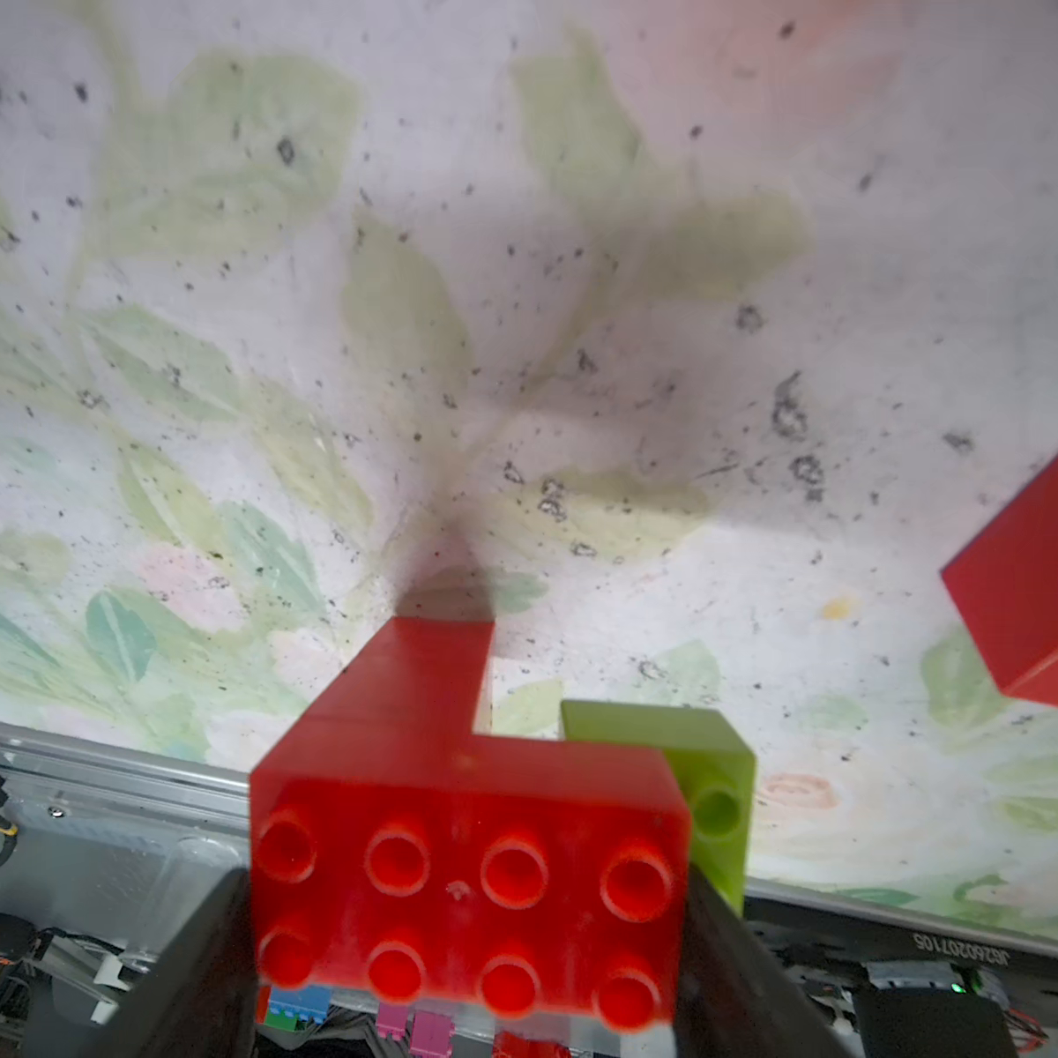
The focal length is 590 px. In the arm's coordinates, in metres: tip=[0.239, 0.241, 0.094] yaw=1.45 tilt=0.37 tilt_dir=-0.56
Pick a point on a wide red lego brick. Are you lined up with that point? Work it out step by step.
Wide red lego brick: pixel (470, 868)
Spot straight below the gripper: (467, 890)
Error right in the image ≈ 0.000 m
Error up in the image ≈ 0.014 m
Image right, in the arm's axes = (cos(yaw), sin(yaw)) = (cos(1.45), sin(1.45)) = (0.121, 0.993)
Image up, in the arm's axes = (-sin(yaw), cos(yaw)) = (-0.993, 0.121)
Move = error right × image right + error up × image up = 0.000 × (0.121, 0.993) + 0.014 × (-0.993, 0.121) = (-0.014, 0.002) m
Target = tip + move = (0.239, 0.241) + (-0.014, 0.002) = (0.225, 0.243) m
Distance to move = √((-0.014)² + 0.002²) = 0.014 m
Lined up (within 0.02 m)? 0.014 < 0.02, so yes
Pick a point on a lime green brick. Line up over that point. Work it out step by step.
Lime green brick: pixel (711, 762)
Spot straight below the gripper: (467, 890)
Error right in the image ≈ 0.041 m
Error up in the image ≈ 0.000 m
Image right, in the arm's axes = (cos(yaw), sin(yaw)) = (cos(1.45), sin(1.45)) = (0.121, 0.993)
Image up, in the arm's axes = (-sin(yaw), cos(yaw)) = (-0.993, 0.121)
Move = error right × image right + error up × image up = 0.041 × (0.121, 0.993) + 0.000 × (-0.993, 0.121) = (0.005, 0.041) m
Target = tip + move = (0.239, 0.241) + (0.005, 0.041) = (0.244, 0.282) m
Distance to move = √(0.005² + 0.041²) = 0.041 m
Lined up before moving (within 0.02 m)? 0.041 ≥ 0.02, so no
